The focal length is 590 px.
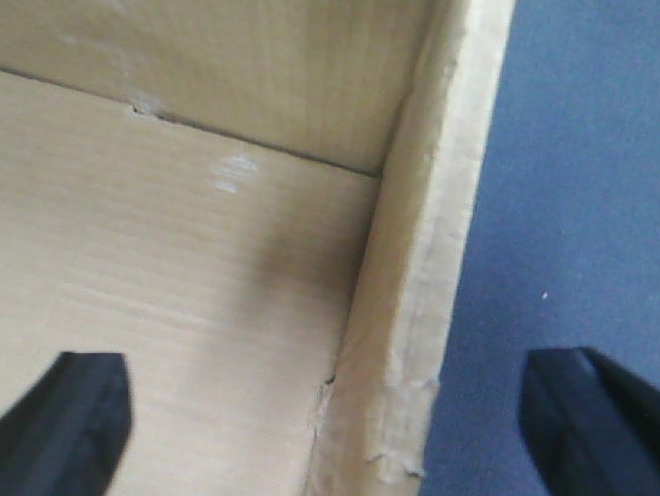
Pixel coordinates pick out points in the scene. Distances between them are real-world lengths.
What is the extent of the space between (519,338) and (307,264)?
13.2cm

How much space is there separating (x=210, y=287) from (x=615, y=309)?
23.2 centimetres

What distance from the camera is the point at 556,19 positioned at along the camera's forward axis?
0.44 metres

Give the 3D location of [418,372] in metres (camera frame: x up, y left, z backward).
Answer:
(-0.020, -0.014, -0.097)

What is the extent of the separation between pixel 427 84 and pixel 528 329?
237 mm

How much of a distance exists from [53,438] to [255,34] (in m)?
0.19

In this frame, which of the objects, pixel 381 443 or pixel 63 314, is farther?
pixel 63 314

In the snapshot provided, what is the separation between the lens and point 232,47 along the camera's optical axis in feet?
0.82

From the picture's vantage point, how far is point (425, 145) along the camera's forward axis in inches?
4.63

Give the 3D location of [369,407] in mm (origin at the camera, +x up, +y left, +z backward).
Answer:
(-29, -7, -108)

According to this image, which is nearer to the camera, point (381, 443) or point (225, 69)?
point (381, 443)

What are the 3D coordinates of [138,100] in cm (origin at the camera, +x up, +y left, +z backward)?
(7.9, 10.3, -31.6)

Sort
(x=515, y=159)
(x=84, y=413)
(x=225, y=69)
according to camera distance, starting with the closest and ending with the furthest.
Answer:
1. (x=84, y=413)
2. (x=225, y=69)
3. (x=515, y=159)

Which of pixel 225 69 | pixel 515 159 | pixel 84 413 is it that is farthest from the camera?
pixel 515 159

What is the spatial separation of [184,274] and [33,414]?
21.2 cm

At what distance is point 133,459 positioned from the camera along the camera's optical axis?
265 mm

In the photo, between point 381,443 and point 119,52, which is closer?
point 381,443

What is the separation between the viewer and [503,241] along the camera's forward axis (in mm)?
355

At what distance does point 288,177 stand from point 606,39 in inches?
10.52

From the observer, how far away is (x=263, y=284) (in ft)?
0.96

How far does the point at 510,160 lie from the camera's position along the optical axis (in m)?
0.37

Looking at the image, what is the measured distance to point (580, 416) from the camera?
3.35 inches

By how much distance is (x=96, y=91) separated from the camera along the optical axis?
0.32 metres
